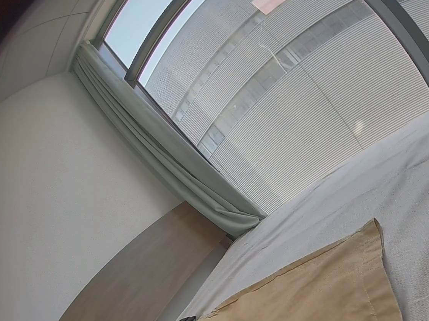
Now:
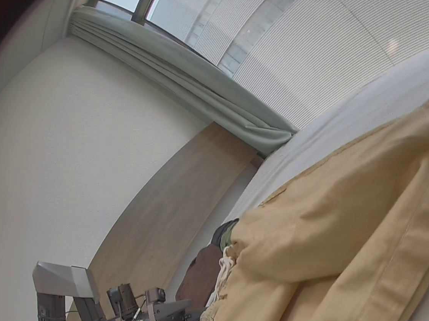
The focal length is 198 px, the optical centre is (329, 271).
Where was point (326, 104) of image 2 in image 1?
[292, 191]
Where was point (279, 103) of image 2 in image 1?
[249, 188]
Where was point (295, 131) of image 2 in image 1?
[263, 217]
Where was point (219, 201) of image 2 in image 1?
[184, 284]
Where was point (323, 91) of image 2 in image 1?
[290, 178]
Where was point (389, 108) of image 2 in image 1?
[335, 221]
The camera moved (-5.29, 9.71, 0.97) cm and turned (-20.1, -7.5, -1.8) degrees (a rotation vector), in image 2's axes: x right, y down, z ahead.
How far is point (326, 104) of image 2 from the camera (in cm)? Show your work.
In image 1: (292, 191)
Lens distortion: too large to triangulate
Estimated depth ≈ 100.0 cm
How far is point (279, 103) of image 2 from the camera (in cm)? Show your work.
In image 1: (249, 188)
Lens distortion: too large to triangulate
Estimated depth ≈ 102.0 cm
